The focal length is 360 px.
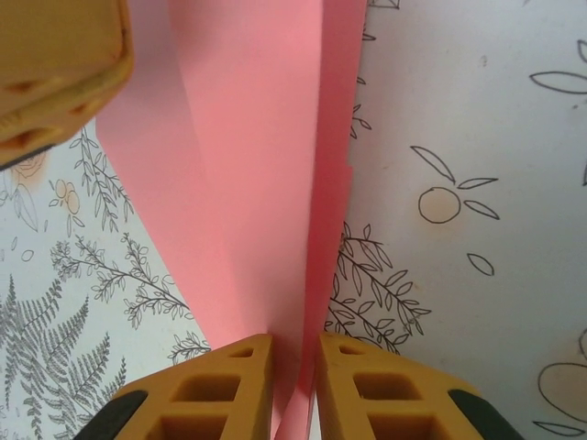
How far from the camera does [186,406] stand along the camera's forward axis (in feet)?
0.197

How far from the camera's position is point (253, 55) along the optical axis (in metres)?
0.088

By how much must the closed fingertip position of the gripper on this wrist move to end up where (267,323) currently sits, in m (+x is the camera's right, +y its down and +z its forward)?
(-0.008, -0.006, 0.004)

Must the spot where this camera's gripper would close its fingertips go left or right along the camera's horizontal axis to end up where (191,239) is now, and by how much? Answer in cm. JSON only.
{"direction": "left", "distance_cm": 3.3}

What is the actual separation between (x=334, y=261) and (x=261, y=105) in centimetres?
4.3

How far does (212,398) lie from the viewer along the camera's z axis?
7.4 cm

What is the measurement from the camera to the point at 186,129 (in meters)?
0.108

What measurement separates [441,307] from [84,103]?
0.080 meters

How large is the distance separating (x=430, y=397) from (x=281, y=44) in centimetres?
7.9

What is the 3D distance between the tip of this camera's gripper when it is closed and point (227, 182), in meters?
0.049

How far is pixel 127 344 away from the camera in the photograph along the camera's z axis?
137 mm

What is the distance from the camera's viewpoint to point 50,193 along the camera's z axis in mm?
157

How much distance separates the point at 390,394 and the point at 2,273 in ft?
0.681

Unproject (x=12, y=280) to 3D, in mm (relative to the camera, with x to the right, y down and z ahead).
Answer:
(-144, 31, 183)

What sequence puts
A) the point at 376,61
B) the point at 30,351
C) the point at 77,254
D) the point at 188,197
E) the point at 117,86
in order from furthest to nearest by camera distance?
the point at 30,351, the point at 77,254, the point at 188,197, the point at 376,61, the point at 117,86

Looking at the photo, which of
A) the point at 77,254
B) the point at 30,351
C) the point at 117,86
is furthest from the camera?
the point at 30,351

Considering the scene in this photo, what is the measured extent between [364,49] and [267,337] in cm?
7.1

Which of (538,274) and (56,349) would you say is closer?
(538,274)

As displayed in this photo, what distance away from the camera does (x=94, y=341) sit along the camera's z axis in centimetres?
14.9

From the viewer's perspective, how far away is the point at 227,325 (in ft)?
0.355

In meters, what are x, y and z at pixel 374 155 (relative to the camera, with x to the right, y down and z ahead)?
(0.018, -0.015, 0.083)

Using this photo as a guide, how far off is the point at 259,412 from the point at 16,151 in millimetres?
69

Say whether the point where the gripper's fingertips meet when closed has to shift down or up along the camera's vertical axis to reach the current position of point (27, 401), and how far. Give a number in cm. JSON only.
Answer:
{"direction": "down", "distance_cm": 5.9}

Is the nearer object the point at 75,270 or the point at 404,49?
the point at 404,49

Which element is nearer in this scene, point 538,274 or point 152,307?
point 538,274

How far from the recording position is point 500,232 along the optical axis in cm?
7.2

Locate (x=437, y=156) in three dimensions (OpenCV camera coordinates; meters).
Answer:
(0.030, -0.013, 0.077)
